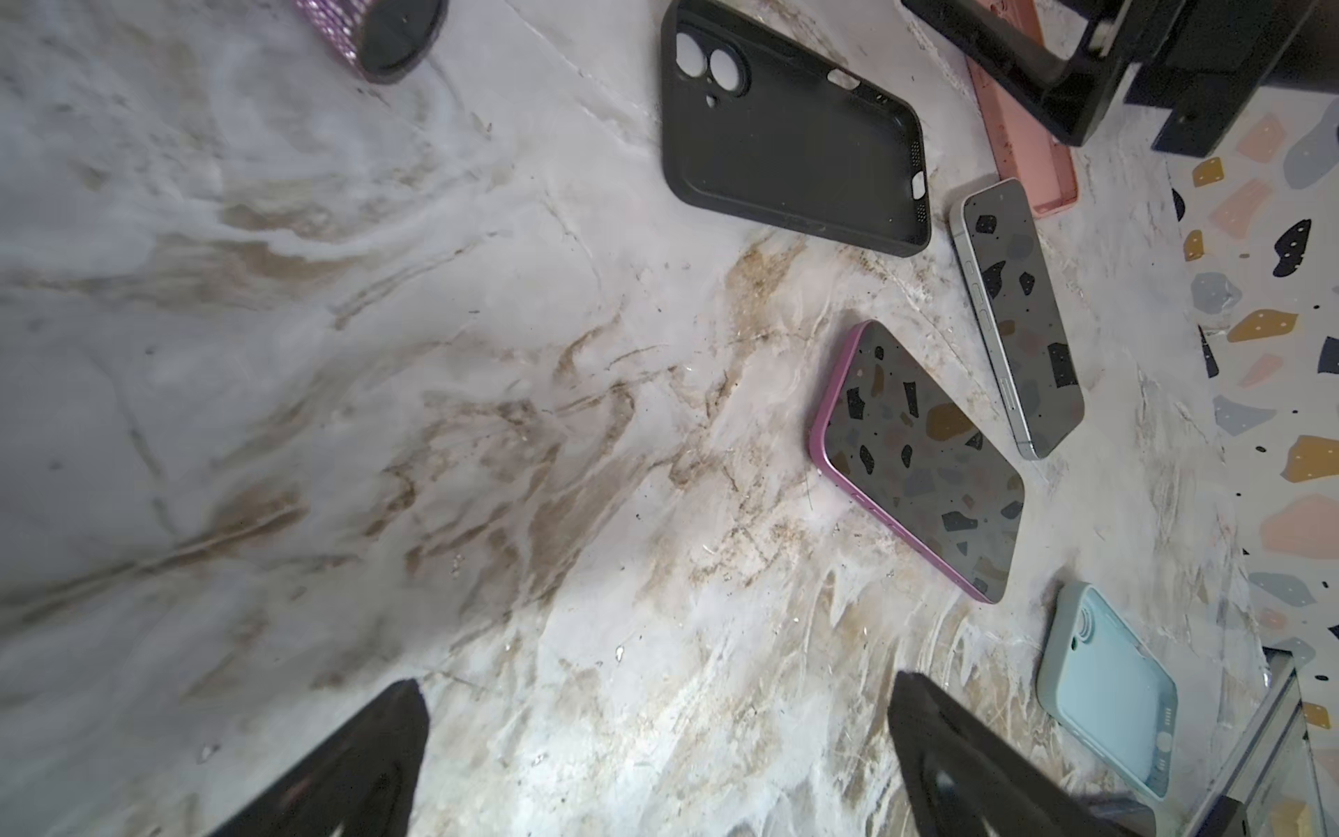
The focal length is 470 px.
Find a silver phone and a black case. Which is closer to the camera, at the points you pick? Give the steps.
Silver phone: pixel (997, 245), depth ≈ 26.6 cm
Black case: pixel (802, 155), depth ≈ 21.4 cm
Comparison: 21.4 < 26.6
Closer to the camera: black case
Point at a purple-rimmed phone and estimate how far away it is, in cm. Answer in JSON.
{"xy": [895, 443], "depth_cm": 21.4}
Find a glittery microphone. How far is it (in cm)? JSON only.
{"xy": [379, 33], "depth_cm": 12.2}
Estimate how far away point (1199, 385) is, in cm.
41.1
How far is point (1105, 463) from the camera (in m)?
0.32
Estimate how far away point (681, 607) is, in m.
0.17
